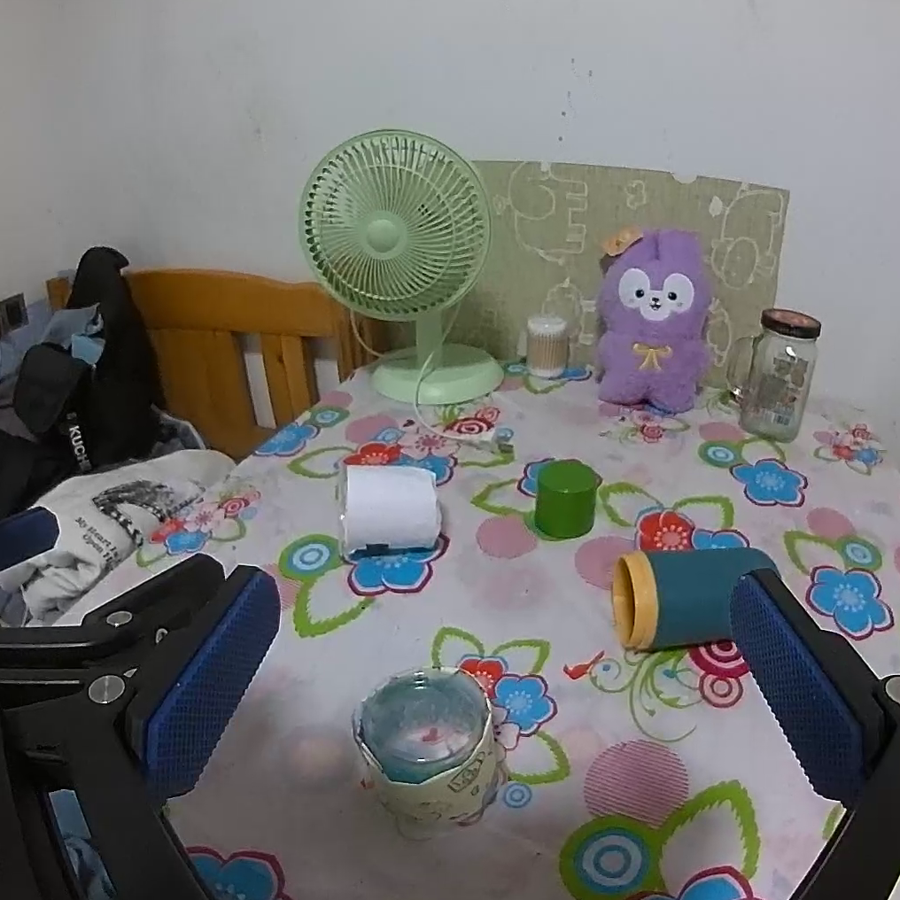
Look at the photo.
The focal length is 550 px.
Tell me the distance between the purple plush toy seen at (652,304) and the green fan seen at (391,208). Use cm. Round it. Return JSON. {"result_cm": 31}
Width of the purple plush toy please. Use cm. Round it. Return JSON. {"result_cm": 12}
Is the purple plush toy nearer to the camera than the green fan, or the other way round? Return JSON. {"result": "green fan"}
